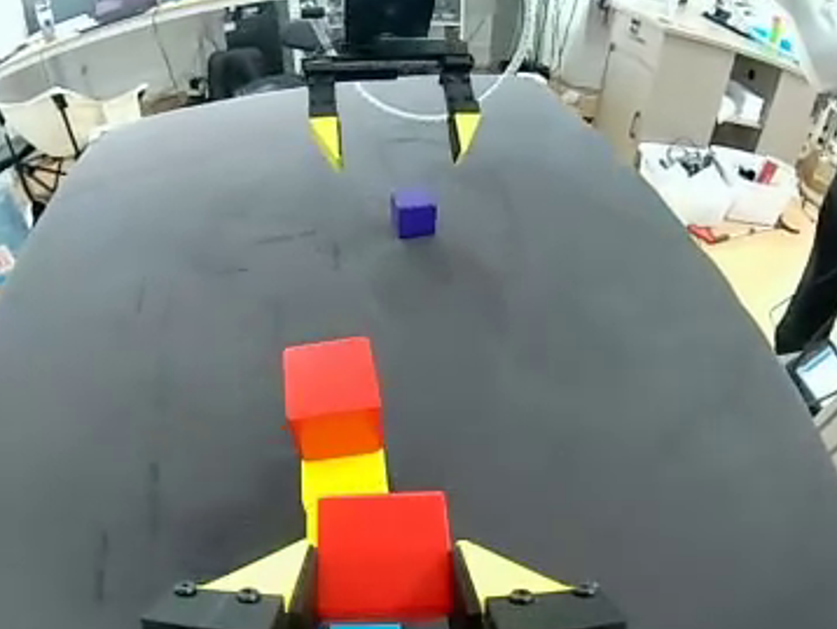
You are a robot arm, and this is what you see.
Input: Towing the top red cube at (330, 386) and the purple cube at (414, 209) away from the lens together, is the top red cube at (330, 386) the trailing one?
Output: Yes.
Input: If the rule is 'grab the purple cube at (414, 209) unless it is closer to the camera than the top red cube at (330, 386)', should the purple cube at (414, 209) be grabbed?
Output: Yes.
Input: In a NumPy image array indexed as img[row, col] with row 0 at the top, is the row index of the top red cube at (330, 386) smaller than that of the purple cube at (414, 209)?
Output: No.
